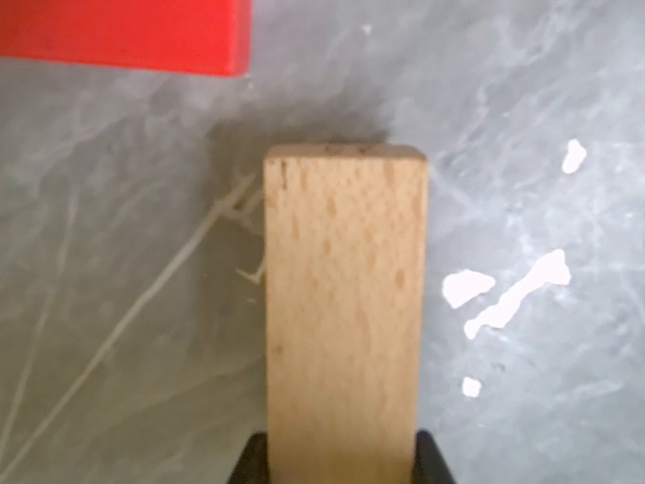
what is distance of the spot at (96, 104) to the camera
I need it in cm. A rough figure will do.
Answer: Around 9 centimetres.
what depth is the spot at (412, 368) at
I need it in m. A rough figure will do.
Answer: It's roughly 0.08 metres from the lens.
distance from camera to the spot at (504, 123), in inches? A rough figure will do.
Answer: 3 inches.
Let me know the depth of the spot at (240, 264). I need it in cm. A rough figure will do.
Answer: Estimated at 10 centimetres.
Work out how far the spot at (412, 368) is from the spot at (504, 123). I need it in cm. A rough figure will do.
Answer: approx 4 centimetres
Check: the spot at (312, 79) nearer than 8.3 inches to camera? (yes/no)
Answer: Yes
